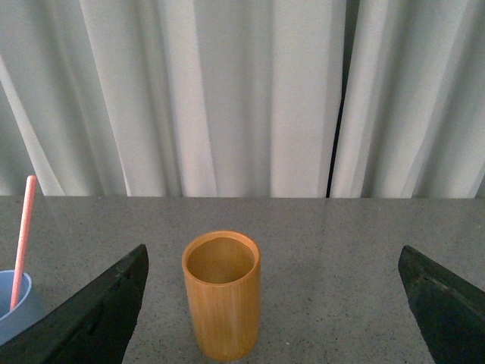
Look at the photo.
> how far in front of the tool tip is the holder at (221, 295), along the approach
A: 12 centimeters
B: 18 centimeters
A
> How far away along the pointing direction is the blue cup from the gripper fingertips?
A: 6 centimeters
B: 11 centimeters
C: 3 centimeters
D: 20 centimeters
B
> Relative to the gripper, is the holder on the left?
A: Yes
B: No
A
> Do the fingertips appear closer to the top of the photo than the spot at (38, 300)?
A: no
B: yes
B
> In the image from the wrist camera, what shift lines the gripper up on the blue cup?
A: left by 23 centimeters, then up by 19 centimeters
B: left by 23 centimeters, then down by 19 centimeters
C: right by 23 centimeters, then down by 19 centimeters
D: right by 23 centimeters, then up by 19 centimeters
B
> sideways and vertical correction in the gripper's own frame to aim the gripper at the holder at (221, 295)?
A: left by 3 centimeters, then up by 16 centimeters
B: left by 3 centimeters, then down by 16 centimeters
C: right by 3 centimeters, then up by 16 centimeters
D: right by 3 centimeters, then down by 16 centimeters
B
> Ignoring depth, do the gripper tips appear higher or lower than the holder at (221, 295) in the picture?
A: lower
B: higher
B
